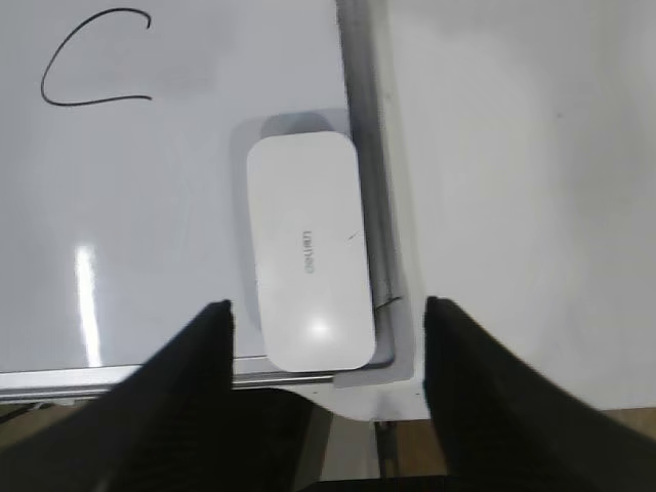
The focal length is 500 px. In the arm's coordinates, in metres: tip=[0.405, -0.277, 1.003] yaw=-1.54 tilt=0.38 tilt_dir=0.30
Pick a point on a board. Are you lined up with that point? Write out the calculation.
Board: pixel (513, 183)
Where the gripper would land: (349, 256)
Offset right in the image ≈ 0.095 m
Offset up in the image ≈ 0.039 m
Image right, in the arm's axes = (cos(yaw), sin(yaw)) = (cos(-1.54), sin(-1.54)) = (0.031, -1.000)
Image up, in the arm's axes = (-sin(yaw), cos(yaw)) = (1.000, 0.031)
Move = offset right × image right + offset up × image up = 0.095 × (0.031, -1.000) + 0.039 × (1.000, 0.031) = (0.042, -0.094) m
Target = tip + move = (0.405, -0.277) + (0.042, -0.094) = (0.447, -0.371) m
Length of the move = √(0.042² + (-0.094)²) = 0.103 m
Lined up (within 0.02 m)? 0.103 ≥ 0.02, so no
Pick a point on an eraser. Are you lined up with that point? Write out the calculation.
Eraser: pixel (308, 250)
Where the gripper would land: (349, 256)
Offset right in the image ≈ -0.023 m
Offset up in the image ≈ 0.003 m
Image right, in the arm's axes = (cos(yaw), sin(yaw)) = (cos(-1.54), sin(-1.54)) = (0.031, -1.000)
Image up, in the arm's axes = (-sin(yaw), cos(yaw)) = (1.000, 0.031)
Move = offset right × image right + offset up × image up = -0.023 × (0.031, -1.000) + 0.003 × (1.000, 0.031) = (0.002, 0.023) m
Target = tip + move = (0.405, -0.277) + (0.002, 0.023) = (0.407, -0.254) m
Length of the move = √(0.002² + 0.023²) = 0.023 m
Lined up (within 0.02 m)? 0.023 ≥ 0.02, so no
